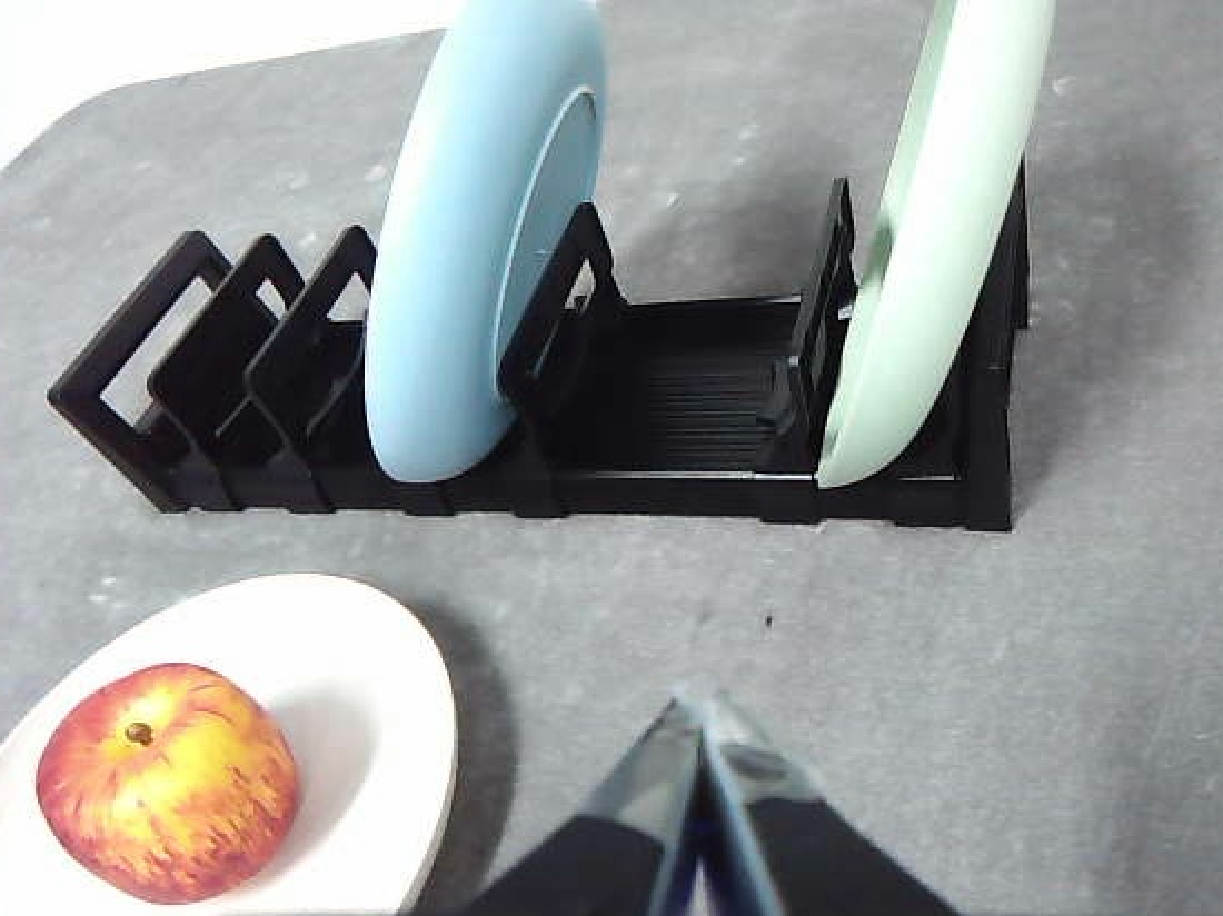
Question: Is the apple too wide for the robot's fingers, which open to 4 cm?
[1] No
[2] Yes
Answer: 2

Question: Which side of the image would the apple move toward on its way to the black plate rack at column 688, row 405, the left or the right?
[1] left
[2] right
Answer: 2

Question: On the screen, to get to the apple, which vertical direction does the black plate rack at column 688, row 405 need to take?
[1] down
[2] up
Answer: 1

